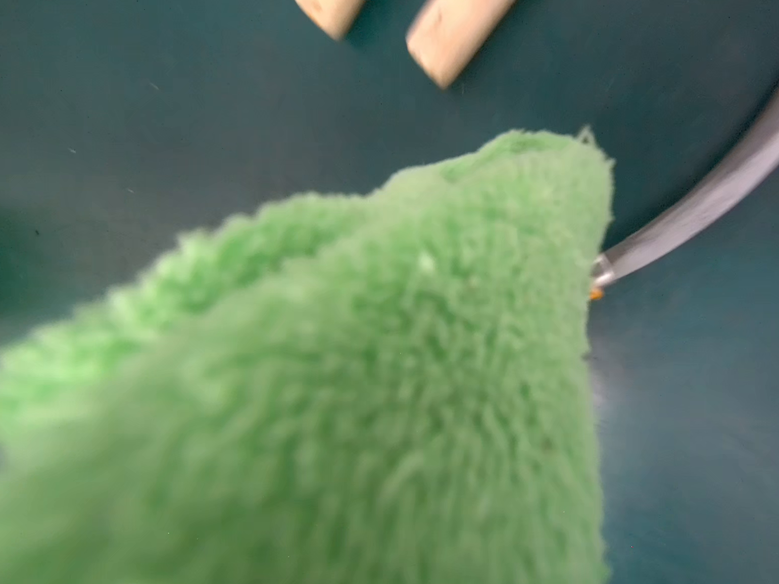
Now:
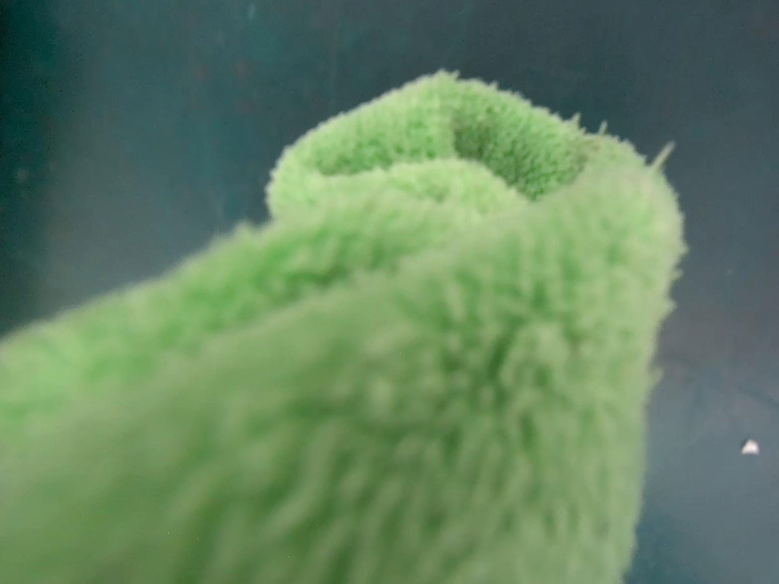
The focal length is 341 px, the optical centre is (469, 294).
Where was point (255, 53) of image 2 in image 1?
out of view
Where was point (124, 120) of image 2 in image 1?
out of view
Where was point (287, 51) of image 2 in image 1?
out of view
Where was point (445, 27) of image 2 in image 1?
out of view
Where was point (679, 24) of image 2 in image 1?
out of view
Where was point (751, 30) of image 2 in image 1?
out of view
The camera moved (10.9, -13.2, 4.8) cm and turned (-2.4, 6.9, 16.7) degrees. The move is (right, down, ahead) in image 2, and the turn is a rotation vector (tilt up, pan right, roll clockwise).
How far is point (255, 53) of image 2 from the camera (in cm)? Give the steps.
In image 1: out of view, so can't triangulate
Estimated depth ≈ 7.5 cm
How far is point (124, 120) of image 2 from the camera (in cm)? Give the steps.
In image 1: out of view, so can't triangulate
Estimated depth ≈ 8.1 cm
